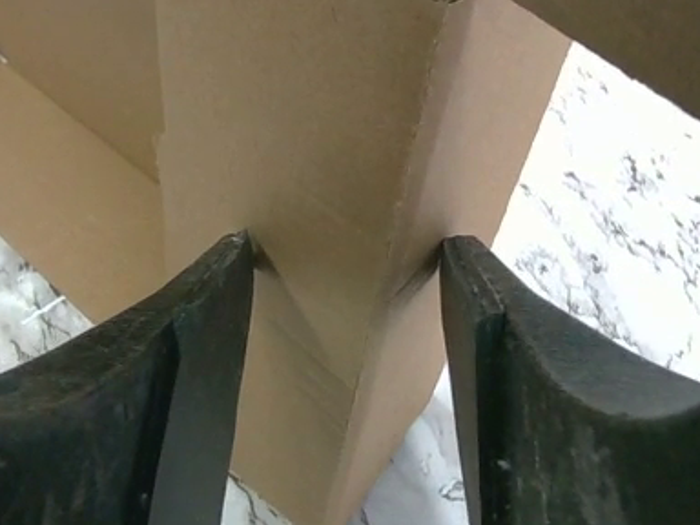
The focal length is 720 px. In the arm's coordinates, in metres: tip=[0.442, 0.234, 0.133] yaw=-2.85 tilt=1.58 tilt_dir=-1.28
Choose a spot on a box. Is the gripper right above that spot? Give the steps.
Box: at (272, 42)
Where the gripper would land: (346, 248)
Gap right in the picture ≈ -0.012 m
Gap up in the picture ≈ 0.008 m
Picture right, in the arm's axes = (cos(yaw), sin(yaw)) = (cos(-2.85), sin(-2.85)) = (-0.958, -0.287)
Picture up, in the arm's axes = (-sin(yaw), cos(yaw)) = (0.287, -0.958)
Move = gap right * picture right + gap up * picture up = -0.012 * (-0.958, -0.287) + 0.008 * (0.287, -0.958) = (0.014, -0.004) m
Goal = tip + move = (0.442, 0.234) + (0.014, -0.004) = (0.456, 0.230) m
Distance to move = sqrt(0.014^2 + (-0.004)^2) = 0.015 m
Lined up (within 0.02 m)? 0.015 < 0.02, so yes
